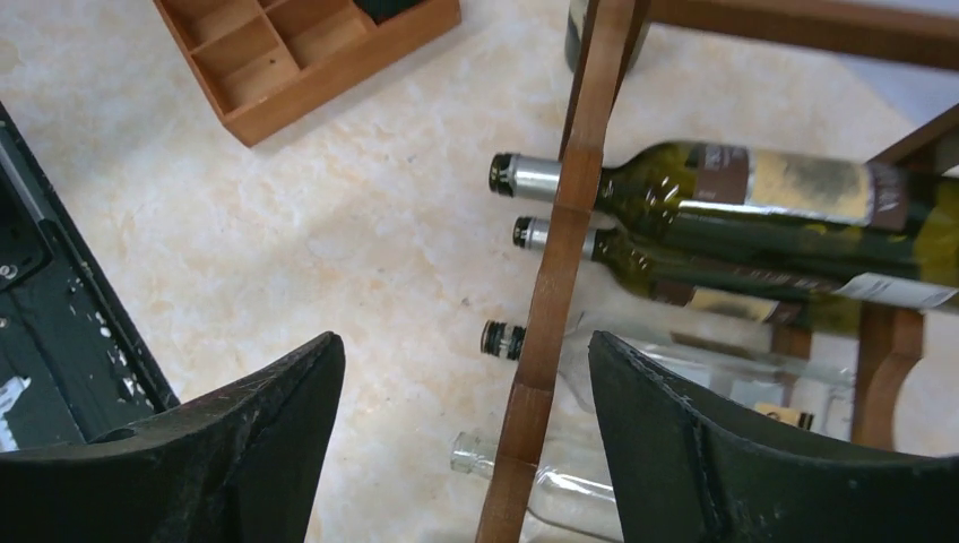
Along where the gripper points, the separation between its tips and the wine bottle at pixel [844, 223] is 9.8 cm.
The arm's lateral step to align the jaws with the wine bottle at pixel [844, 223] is 19.0 cm right.
